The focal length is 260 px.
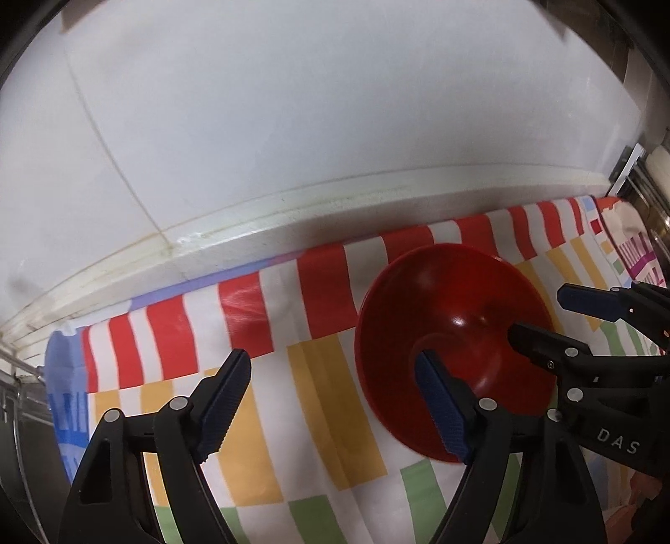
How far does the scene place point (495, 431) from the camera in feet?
0.181

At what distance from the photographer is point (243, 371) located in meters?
0.104

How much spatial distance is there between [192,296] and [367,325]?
0.467 ft

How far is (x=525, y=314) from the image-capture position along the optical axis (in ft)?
0.413

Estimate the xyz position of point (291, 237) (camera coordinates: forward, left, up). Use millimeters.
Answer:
(197, 32, 37)

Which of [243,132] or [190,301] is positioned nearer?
[243,132]

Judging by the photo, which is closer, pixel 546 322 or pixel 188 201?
pixel 546 322

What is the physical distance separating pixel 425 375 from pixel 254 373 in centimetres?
12.2

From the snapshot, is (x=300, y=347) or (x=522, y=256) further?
(x=522, y=256)

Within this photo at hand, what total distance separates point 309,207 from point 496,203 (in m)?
0.192

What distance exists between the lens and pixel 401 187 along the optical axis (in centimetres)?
19.7

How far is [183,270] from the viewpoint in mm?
191

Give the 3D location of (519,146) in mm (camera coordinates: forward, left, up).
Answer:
(180, -190, 140)

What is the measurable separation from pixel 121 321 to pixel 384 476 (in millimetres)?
250

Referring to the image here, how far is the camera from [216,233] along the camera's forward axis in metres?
0.185

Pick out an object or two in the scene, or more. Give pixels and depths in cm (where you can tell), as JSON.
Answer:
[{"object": "metal rack", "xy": [645, 184]}, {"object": "red bowl", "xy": [452, 301], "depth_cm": 15.4}]

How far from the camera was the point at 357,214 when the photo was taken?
19.8 cm

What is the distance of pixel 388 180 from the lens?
0.192 meters
